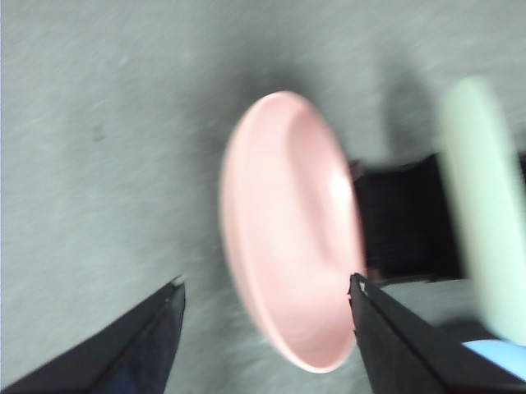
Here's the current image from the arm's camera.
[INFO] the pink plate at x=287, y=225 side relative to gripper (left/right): Right
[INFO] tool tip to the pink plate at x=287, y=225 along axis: 168 mm
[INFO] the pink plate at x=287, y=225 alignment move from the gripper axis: Right 13 mm / down 55 mm
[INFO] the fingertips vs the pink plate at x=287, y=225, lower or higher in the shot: Lower
